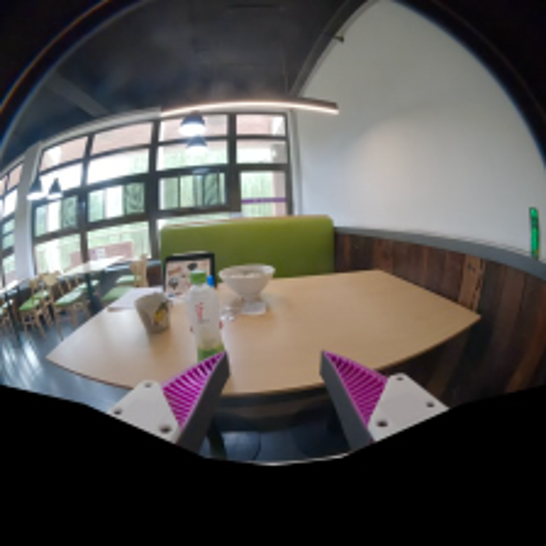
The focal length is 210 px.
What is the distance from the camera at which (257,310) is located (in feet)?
2.08

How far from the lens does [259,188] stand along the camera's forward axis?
3023 mm

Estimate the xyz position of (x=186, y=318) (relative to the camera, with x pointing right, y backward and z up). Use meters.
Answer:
(-0.262, -0.596, -0.138)

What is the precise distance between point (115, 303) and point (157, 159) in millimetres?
2836

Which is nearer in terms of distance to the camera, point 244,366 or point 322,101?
point 244,366

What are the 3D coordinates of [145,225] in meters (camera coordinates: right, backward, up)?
(-1.952, -2.768, 0.712)

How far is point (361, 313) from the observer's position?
21.75 inches

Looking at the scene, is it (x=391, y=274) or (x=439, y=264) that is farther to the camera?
(x=391, y=274)

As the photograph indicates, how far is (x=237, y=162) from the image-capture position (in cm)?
286.2

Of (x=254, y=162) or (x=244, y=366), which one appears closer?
(x=244, y=366)

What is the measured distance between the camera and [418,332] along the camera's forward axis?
402 mm

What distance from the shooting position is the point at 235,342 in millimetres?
456

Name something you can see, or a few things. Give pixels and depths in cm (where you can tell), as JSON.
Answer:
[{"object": "white bowl-shaped vessel", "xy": [247, 283], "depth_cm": 67.1}, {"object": "long ceiling light", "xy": [208, 108]}, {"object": "long wooden table", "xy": [330, 330], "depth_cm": 48.0}, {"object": "wood-panelled wall", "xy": [452, 264], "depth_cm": 53.9}, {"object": "small cup", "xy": [152, 310], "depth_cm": 46.7}]

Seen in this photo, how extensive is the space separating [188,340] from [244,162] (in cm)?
302.9

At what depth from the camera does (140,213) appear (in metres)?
2.70

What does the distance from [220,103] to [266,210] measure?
7.206 feet

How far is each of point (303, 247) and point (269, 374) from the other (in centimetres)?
121.7

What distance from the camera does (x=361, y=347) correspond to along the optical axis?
1.287ft
